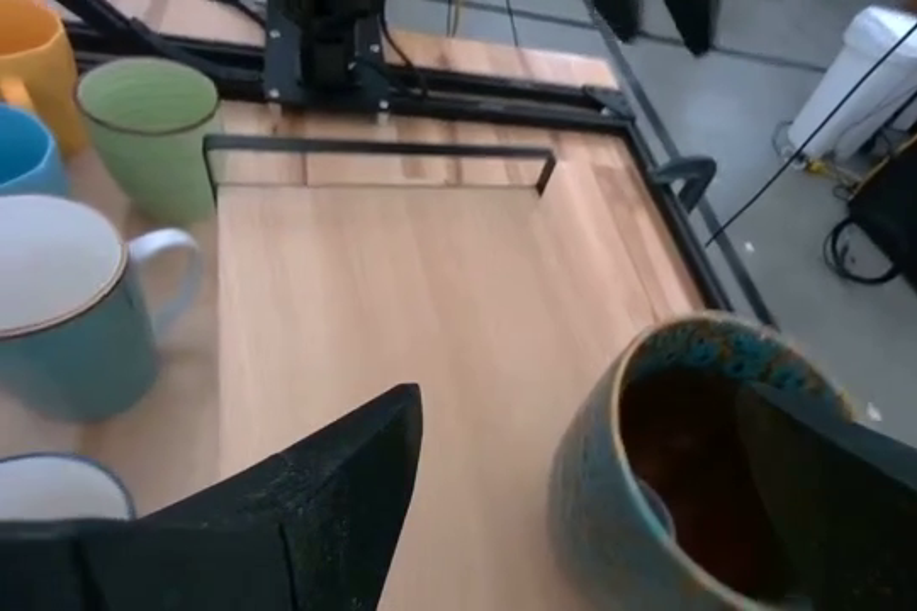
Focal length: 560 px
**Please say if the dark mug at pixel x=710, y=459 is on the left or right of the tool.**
Right.

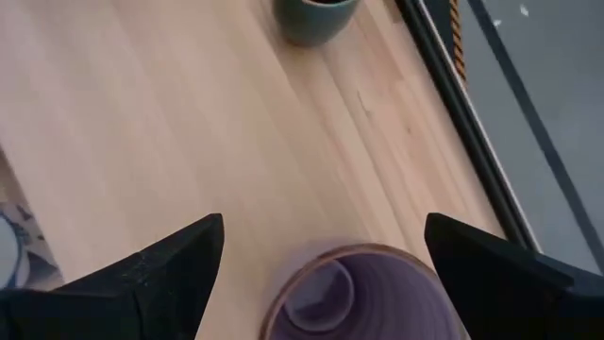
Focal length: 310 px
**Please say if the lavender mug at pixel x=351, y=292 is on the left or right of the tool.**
Right.

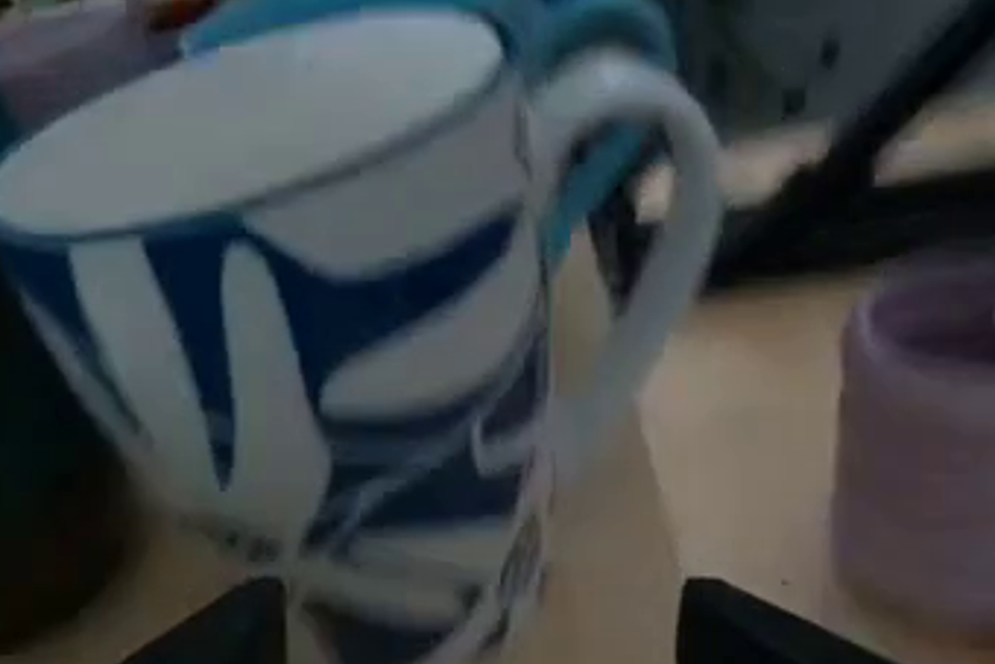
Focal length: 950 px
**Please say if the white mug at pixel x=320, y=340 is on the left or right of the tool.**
Left.

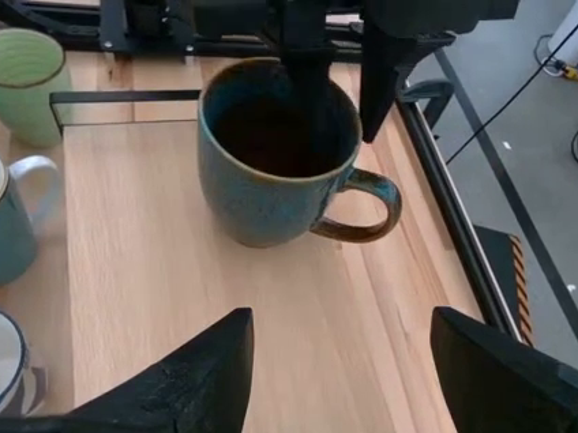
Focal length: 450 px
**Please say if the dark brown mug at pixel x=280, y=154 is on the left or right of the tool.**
Left.

